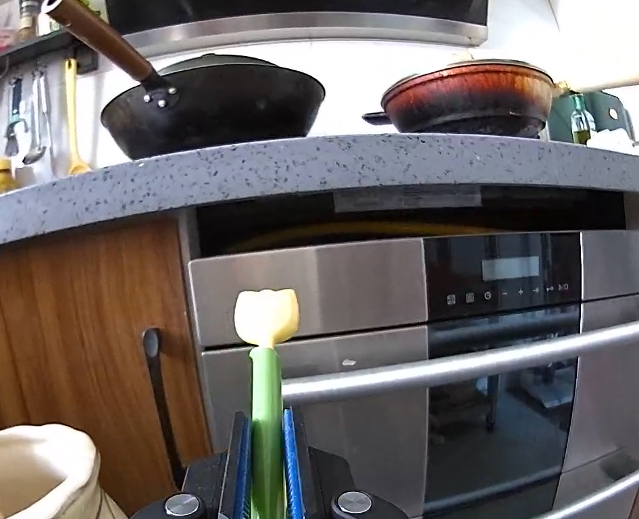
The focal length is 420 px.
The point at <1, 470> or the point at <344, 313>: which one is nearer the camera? the point at <1, 470>
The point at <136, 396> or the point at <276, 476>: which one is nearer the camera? the point at <276, 476>
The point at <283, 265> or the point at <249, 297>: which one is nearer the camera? the point at <249, 297>
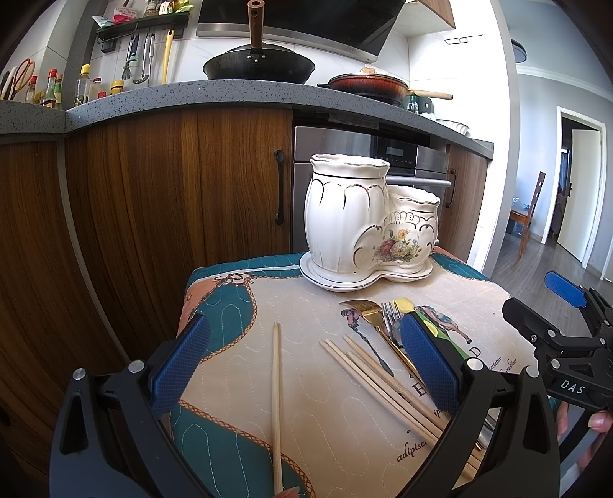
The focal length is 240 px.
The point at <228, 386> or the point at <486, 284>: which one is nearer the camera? the point at <228, 386>
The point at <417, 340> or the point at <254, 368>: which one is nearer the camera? the point at <417, 340>
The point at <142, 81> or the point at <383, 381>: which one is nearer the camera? the point at <383, 381>
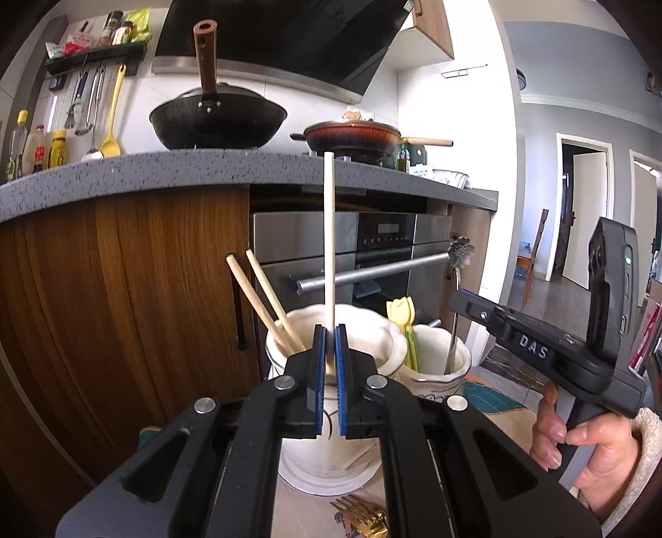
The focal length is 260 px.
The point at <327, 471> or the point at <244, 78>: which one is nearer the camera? the point at <327, 471>
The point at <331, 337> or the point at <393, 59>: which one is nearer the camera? the point at <331, 337>
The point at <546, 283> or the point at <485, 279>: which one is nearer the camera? the point at <485, 279>
